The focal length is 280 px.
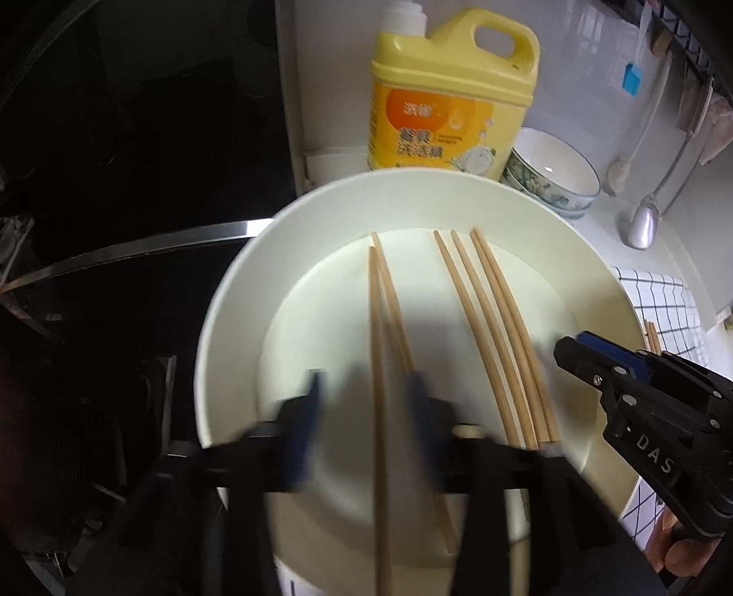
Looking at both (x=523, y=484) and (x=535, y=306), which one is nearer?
(x=523, y=484)

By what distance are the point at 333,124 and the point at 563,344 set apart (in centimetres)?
29.1

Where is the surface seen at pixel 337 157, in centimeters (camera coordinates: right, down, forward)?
(-3.2, -15.8, 28.9)

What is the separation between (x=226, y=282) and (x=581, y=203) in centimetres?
30.5

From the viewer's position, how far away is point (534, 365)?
176mm

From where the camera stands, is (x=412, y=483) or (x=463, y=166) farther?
(x=463, y=166)

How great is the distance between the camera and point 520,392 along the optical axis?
0.164m

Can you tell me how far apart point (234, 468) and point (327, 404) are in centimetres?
10.2

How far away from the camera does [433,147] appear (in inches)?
7.91

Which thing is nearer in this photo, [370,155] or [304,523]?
[304,523]

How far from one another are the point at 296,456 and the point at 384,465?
87mm

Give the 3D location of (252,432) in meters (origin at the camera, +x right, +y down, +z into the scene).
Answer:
(-0.038, 0.044, 0.080)

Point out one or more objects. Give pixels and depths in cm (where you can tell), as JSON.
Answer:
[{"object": "dark stove", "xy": [137, 183]}, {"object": "large white plate", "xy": [238, 321], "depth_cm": 14.7}]

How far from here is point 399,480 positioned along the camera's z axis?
138 mm

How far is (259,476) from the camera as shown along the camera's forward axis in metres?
0.060

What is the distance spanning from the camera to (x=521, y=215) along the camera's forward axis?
0.206 metres

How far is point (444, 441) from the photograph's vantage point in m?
0.076

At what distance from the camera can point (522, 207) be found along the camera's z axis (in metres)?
0.201
